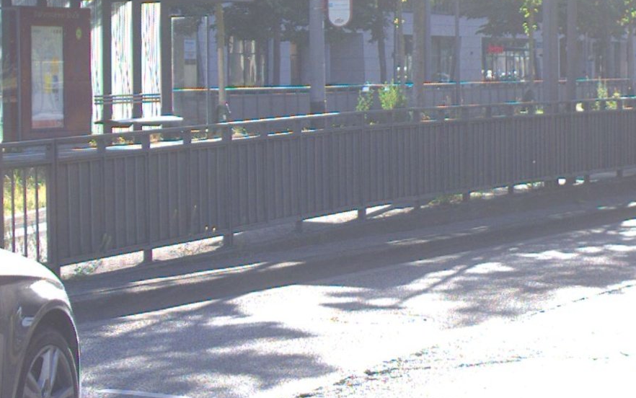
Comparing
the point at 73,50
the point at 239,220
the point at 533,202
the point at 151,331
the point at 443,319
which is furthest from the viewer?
the point at 73,50

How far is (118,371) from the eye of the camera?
513 inches

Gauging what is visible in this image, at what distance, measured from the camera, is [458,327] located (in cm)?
1576

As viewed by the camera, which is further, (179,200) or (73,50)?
(73,50)

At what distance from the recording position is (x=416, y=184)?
73.9ft

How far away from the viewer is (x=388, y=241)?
68.7ft

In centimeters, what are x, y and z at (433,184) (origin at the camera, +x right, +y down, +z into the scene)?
(108, -13, 2304)

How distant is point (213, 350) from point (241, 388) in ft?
5.46

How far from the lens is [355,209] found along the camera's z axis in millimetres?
21271

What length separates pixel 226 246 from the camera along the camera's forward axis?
19283mm

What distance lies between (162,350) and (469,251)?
788 cm

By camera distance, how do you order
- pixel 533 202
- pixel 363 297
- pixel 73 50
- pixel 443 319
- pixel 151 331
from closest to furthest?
pixel 151 331 < pixel 443 319 < pixel 363 297 < pixel 533 202 < pixel 73 50

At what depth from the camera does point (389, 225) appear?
70.7 ft

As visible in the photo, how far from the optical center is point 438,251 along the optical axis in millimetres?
21032

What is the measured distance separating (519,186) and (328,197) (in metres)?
5.06

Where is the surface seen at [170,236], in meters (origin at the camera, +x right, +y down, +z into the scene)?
(-1.07, 0.27, 17.97)

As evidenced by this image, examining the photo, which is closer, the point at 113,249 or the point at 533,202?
the point at 113,249

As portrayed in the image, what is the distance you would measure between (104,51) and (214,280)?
2618 cm

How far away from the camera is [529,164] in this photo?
84.3 feet

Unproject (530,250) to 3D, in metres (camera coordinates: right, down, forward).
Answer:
(1.94, 0.47, 22.60)

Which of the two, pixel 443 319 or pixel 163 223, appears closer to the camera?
pixel 443 319

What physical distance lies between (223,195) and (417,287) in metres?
1.67

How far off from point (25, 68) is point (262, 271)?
23.9 metres
